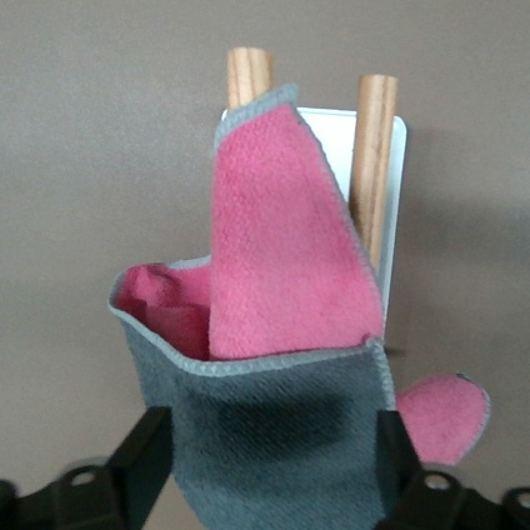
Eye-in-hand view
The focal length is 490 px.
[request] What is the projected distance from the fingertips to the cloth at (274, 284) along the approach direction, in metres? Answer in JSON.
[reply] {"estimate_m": 0.008}
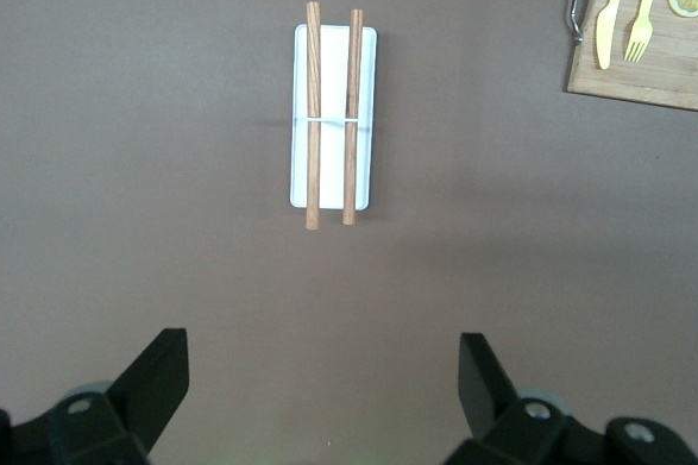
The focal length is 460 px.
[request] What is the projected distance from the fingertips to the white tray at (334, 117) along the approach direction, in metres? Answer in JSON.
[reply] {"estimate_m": 0.400}
